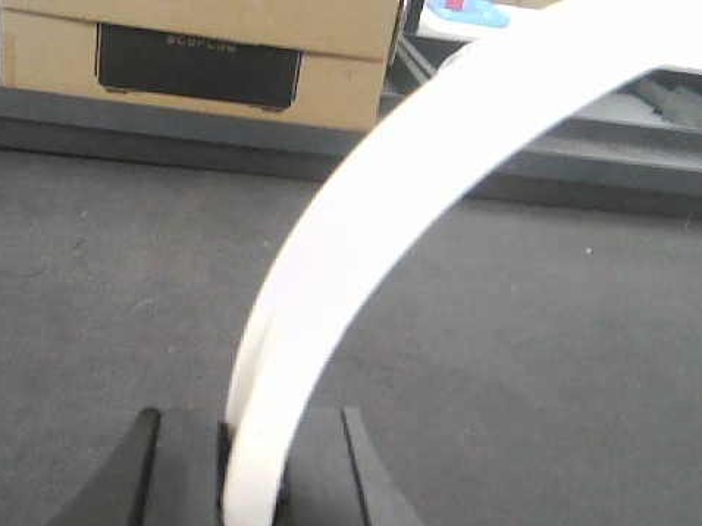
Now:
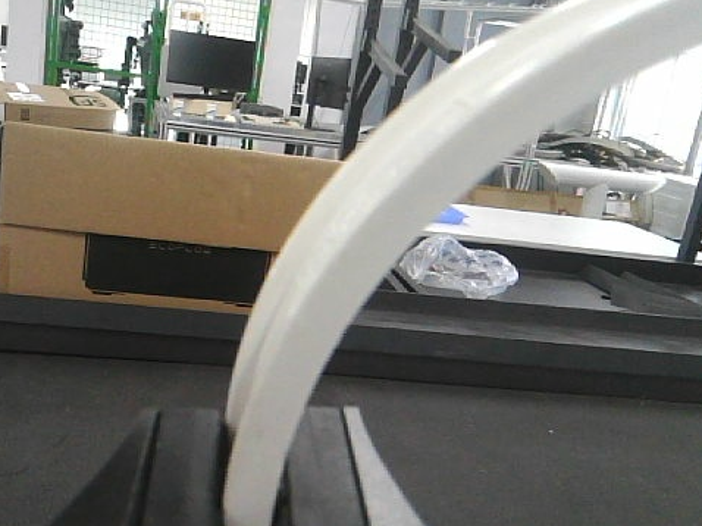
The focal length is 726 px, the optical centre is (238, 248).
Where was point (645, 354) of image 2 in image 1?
[700, 174]
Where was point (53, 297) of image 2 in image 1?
[65, 93]
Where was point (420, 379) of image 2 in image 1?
hidden
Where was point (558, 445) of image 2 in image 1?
[594, 265]
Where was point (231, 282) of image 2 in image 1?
[257, 84]
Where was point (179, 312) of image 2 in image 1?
[201, 114]
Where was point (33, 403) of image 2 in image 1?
[47, 205]
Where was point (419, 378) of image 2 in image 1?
hidden
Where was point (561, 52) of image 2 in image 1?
out of view
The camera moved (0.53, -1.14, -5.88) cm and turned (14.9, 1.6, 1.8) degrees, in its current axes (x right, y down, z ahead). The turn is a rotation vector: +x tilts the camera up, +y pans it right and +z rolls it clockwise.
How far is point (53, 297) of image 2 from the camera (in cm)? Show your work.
Match in image 1: (65, 93)
Lens distortion: small
With the camera's turn undone = (65, 93) rotated by (-14.9, -1.6, -1.8) degrees = (45, 289)
Disparity in x = 45 - 53 = -8 px, too small to triangulate
Estimated depth ~ 92.8 cm
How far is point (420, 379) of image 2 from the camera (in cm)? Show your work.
Match in image 1: hidden, so can't triangulate
Estimated depth ~ 102.1 cm
